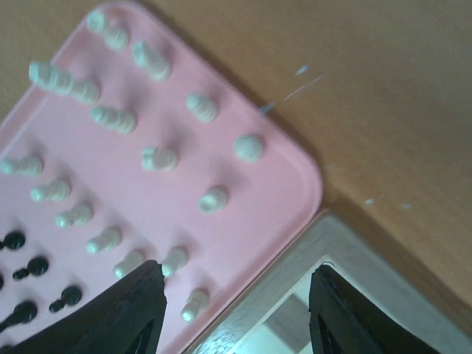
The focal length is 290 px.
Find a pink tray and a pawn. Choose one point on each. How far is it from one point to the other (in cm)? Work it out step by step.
Pink tray: pixel (233, 243), depth ~ 21.6 cm
Pawn: pixel (37, 267), depth ~ 22.8 cm
Difference across the image ~ 15.8 cm
Depth difference = 22.8 - 21.6 = 1.2 cm
Distance = sqrt(difference across the image**2 + depth difference**2) = sqrt(15.8**2 + 1.2**2) = 15.8 cm
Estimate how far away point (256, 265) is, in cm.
21.0
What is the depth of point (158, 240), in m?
0.223
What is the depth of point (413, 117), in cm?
20.1
